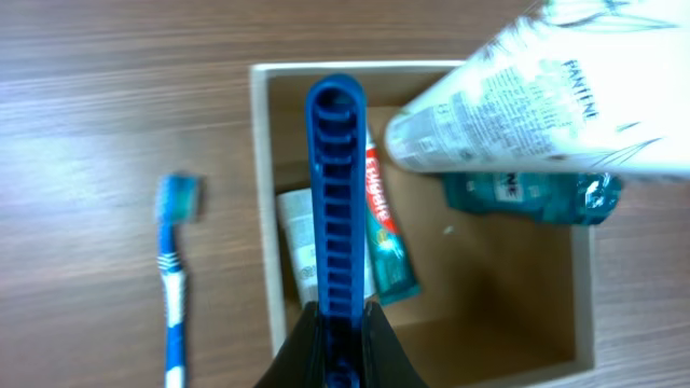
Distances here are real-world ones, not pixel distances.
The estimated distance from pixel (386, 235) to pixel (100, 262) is 0.205 m.
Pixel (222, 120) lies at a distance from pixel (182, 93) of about 0.033 m.
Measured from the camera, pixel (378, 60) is 0.282 m away.
